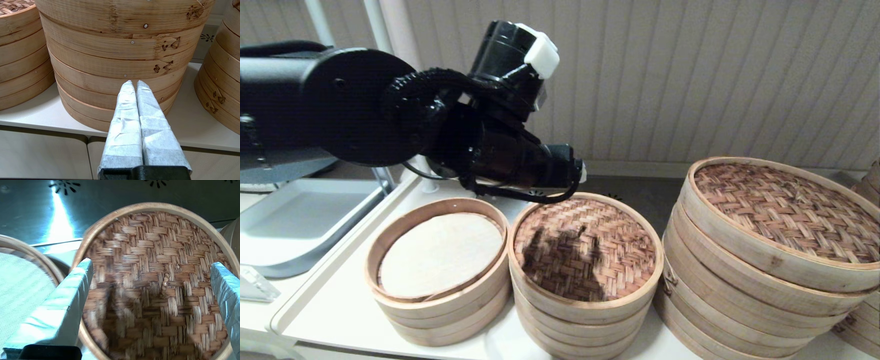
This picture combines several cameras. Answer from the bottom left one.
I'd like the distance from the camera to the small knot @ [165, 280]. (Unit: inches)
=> Around 9.8 inches
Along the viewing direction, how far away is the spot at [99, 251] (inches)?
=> Around 10.4 inches
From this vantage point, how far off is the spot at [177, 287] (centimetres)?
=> Around 24.8 centimetres
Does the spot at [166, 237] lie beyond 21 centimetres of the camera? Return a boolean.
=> True
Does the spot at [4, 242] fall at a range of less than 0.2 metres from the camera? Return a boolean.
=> False
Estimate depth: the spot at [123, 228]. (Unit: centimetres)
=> Around 27.9 centimetres
